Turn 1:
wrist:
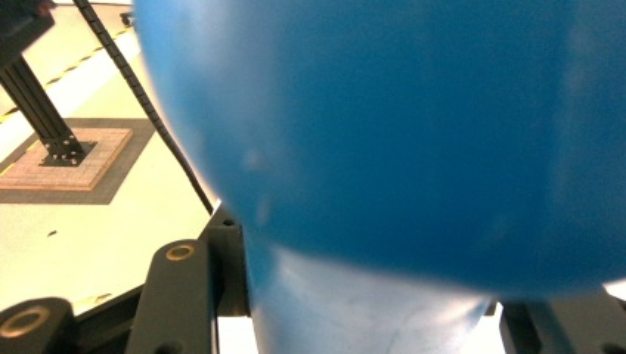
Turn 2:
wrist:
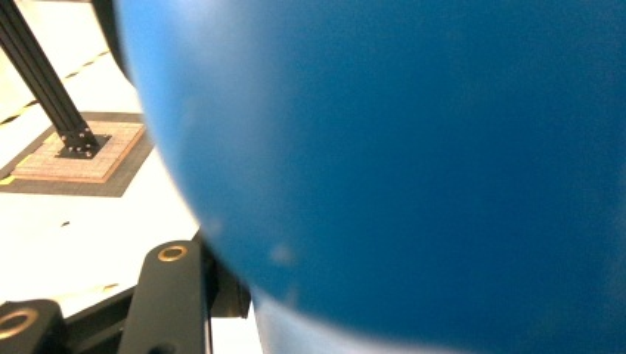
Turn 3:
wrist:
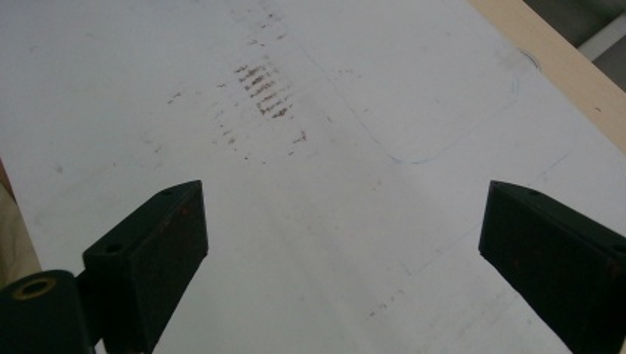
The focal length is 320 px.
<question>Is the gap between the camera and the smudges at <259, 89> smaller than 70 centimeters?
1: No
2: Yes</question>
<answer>2</answer>
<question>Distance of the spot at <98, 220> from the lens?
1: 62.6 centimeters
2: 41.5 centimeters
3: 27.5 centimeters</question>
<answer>3</answer>
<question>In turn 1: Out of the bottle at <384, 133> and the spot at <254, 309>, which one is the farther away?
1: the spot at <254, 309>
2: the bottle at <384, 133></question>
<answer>1</answer>
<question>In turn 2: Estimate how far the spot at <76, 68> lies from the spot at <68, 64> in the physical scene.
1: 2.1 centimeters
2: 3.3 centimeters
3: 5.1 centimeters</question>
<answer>1</answer>
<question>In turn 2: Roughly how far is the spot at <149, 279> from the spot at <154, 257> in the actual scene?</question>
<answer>0.8 centimeters</answer>
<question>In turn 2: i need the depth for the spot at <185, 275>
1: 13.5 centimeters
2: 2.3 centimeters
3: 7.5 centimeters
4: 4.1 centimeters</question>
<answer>3</answer>
